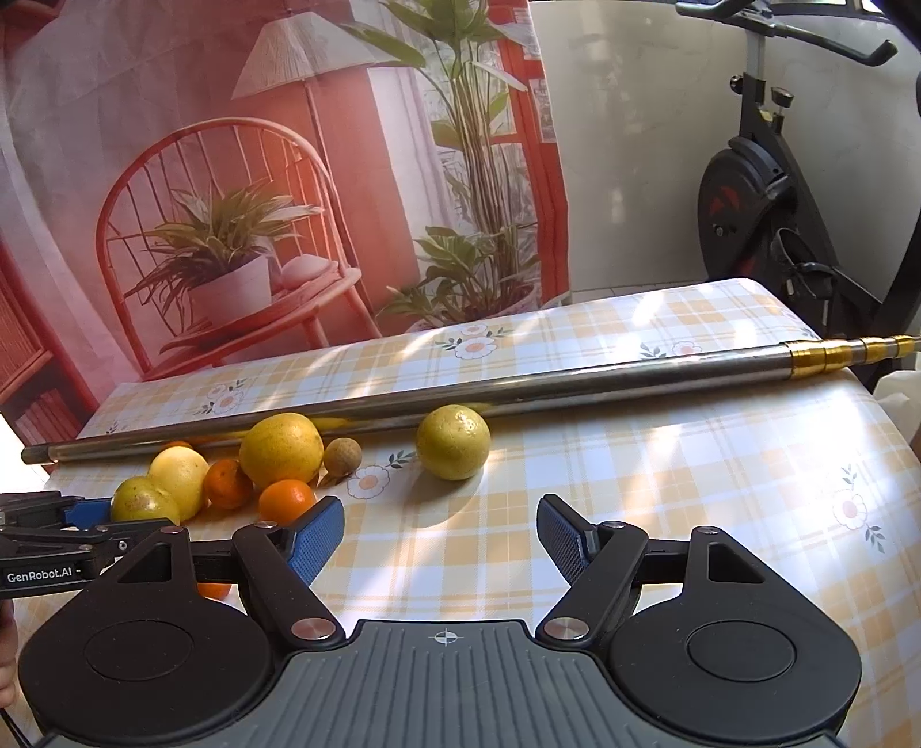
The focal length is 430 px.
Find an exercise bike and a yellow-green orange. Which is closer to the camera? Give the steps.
Exercise bike: pixel (762, 229), depth: about 72.7 cm
Yellow-green orange: pixel (452, 437), depth: about 25.5 cm
Compare the depths: 25.5 < 72.7
Closer: yellow-green orange
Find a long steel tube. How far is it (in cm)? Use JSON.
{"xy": [529, 393], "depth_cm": 28.9}
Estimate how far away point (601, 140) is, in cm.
103.1
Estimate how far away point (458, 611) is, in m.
0.206
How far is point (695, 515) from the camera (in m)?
0.209
